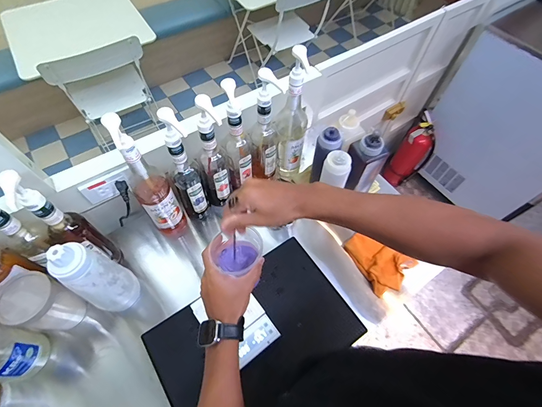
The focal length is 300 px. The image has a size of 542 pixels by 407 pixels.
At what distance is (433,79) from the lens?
1.37 m

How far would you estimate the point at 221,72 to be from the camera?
2.45 metres

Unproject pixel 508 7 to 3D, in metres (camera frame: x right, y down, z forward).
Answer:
(0.964, -0.797, 1.209)

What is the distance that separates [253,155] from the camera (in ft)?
2.64

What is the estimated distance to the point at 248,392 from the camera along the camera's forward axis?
758 mm

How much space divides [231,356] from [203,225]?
0.51m

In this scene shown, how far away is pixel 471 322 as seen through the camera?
4.655 ft

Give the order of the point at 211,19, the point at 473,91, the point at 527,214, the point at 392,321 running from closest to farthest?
1. the point at 473,91
2. the point at 392,321
3. the point at 527,214
4. the point at 211,19

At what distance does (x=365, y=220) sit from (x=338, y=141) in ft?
1.28

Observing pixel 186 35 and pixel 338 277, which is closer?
pixel 338 277

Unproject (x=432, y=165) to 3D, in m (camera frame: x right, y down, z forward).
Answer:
(0.888, -0.210, 1.631)

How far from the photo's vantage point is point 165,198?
2.387ft

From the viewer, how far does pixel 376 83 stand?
51.41 inches

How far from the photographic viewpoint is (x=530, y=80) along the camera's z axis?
105.6 centimetres

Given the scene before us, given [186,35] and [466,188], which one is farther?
[186,35]

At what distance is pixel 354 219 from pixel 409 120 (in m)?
1.34

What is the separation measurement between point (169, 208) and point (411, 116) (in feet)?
4.28

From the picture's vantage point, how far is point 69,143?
2095mm

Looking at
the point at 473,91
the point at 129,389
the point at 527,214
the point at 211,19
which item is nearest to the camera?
the point at 129,389

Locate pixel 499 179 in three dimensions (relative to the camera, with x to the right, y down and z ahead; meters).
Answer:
(1.074, -0.112, 1.400)

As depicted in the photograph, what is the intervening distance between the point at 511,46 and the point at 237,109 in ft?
3.53

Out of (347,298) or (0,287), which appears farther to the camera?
(347,298)

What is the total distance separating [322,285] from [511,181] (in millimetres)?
1182
